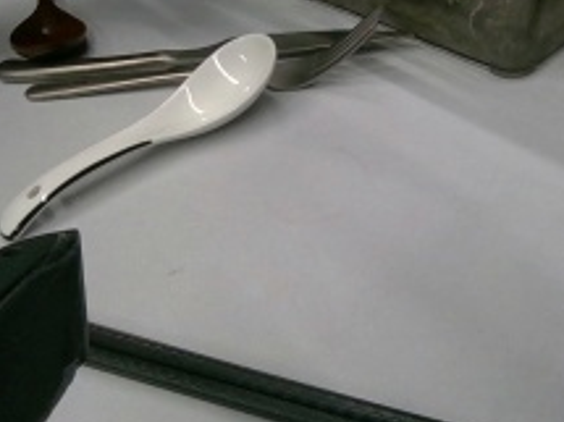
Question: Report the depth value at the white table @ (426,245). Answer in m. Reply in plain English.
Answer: The depth is 0.181 m.

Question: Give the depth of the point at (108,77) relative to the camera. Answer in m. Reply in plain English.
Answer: That's 0.295 m.

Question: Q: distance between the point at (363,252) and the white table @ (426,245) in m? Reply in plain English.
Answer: Just about 0.020 m.

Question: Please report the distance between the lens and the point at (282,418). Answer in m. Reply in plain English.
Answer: About 0.150 m from the camera.

